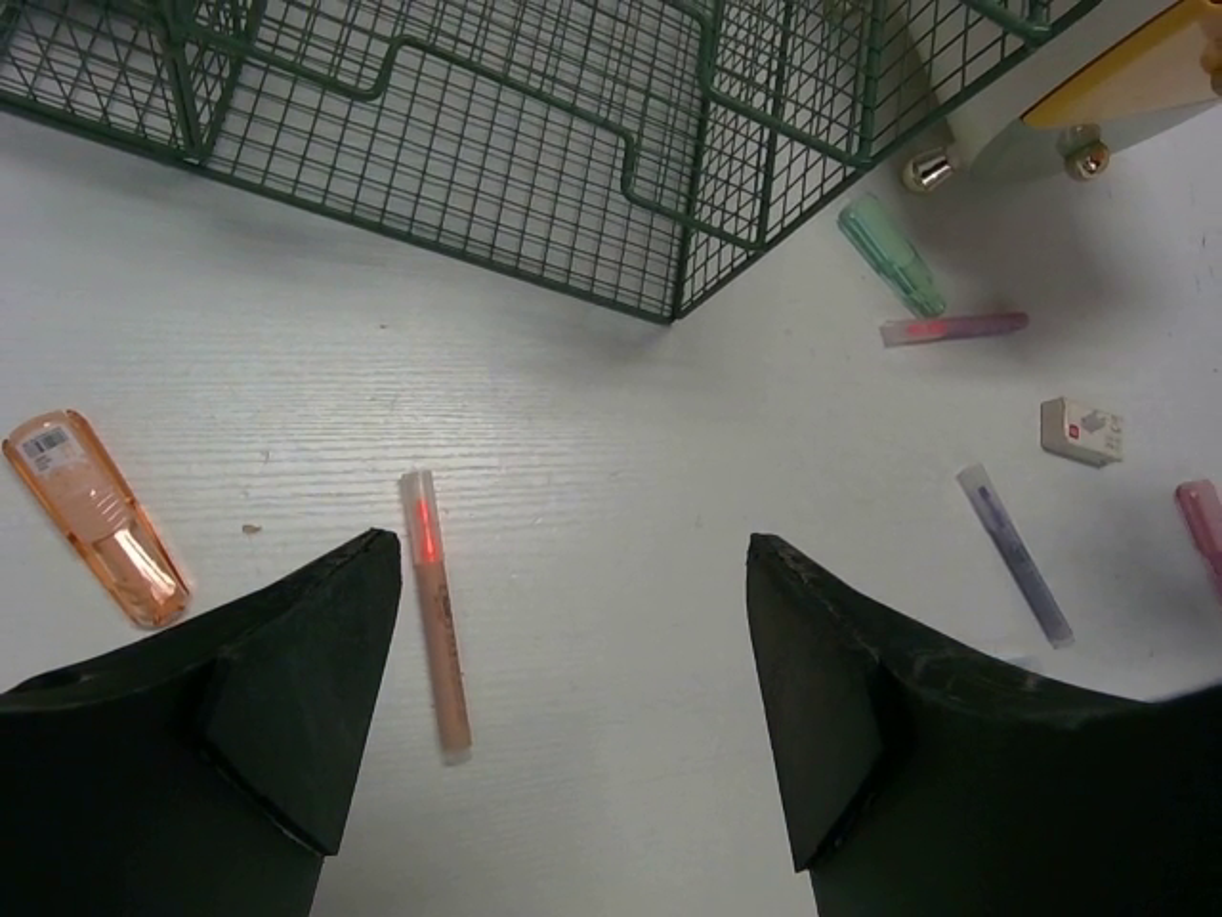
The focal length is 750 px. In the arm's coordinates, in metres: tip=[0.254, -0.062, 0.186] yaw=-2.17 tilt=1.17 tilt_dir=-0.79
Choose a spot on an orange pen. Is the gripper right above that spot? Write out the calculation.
Orange pen: at (436, 612)
Where the gripper would land: (416, 601)
Error right in the picture: about 0.008 m
Error up in the picture: about -0.004 m
Picture right, in the arm's axes = (cos(yaw), sin(yaw)) = (cos(-2.17), sin(-2.17)) = (-0.564, -0.826)
Picture up, in the arm's axes = (-sin(yaw), cos(yaw)) = (0.826, -0.564)
Move = error right * picture right + error up * picture up = 0.008 * (-0.564, -0.826) + (-0.004) * (0.826, -0.564) = (-0.008, -0.004) m
Goal = tip + move = (0.254, -0.062) + (-0.008, -0.004) = (0.246, -0.066) m
Distance to move = sqrt((-0.008)^2 + (-0.004)^2) = 0.009 m
Lined up (within 0.02 m)? 0.009 < 0.02, so yes
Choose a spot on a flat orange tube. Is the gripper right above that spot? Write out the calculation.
Flat orange tube: at (98, 516)
Where the gripper would land: (416, 601)
Error right in the picture: about -0.115 m
Error up in the picture: about 0.027 m
Picture right, in the arm's axes = (cos(yaw), sin(yaw)) = (cos(-2.17), sin(-2.17)) = (-0.564, -0.826)
Picture up, in the arm's axes = (-sin(yaw), cos(yaw)) = (0.826, -0.564)
Move = error right * picture right + error up * picture up = -0.115 * (-0.564, -0.826) + 0.027 * (0.826, -0.564) = (0.087, 0.080) m
Goal = tip + move = (0.254, -0.062) + (0.087, 0.080) = (0.341, 0.018) m
Distance to move = sqrt(0.087^2 + 0.080^2) = 0.118 m
Lined up (within 0.02 m)? 0.118 >= 0.02, so no
